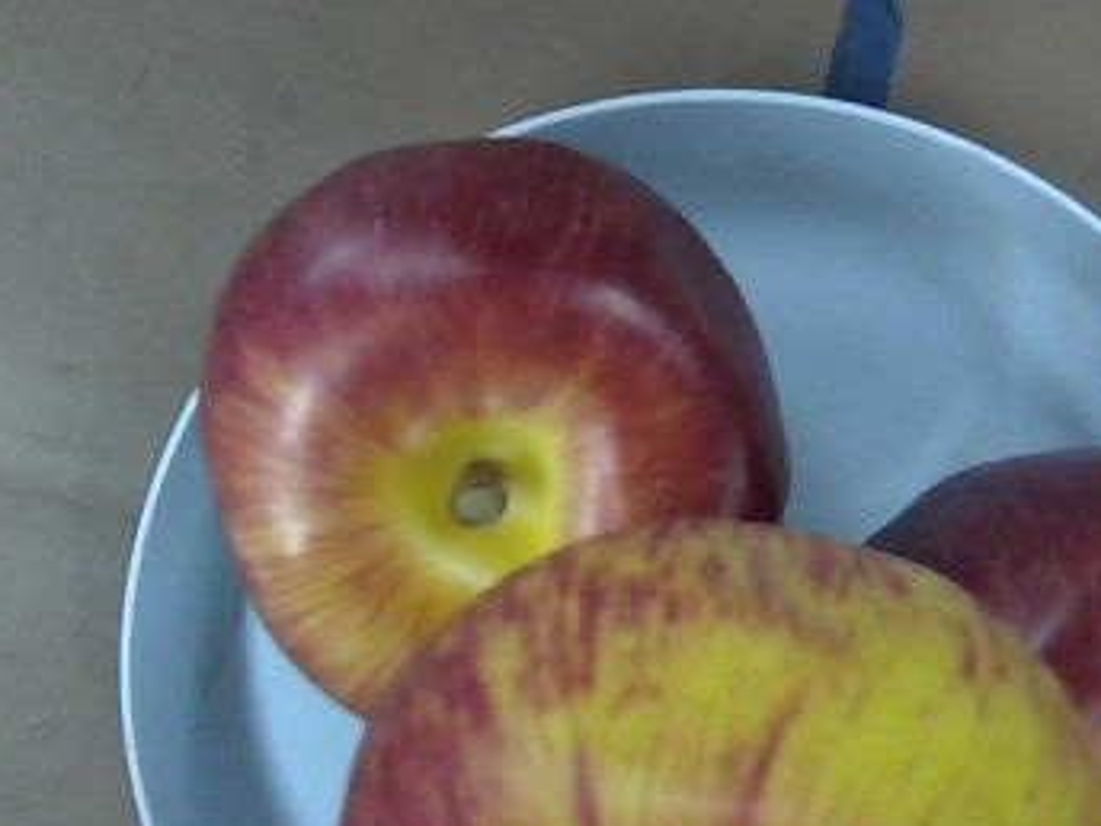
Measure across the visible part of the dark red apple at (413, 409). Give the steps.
True size ≈ 6.8 cm
Edge pixels: (220, 499), (722, 266)
Size in pixels = √((722 - 220)² + (499 - 266)²) = 553 px
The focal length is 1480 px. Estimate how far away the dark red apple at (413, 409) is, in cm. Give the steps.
Depth = focal length × true size / size in pixels = 1480 × 6.8 / 553 = 18.2 cm
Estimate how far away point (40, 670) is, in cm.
25.4
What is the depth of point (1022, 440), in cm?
23.4
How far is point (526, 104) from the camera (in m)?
0.24
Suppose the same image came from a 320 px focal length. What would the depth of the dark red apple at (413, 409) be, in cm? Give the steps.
Depth = focal length × true size / size in pixels = 320 × 6.8 / 553 = 3.9 cm
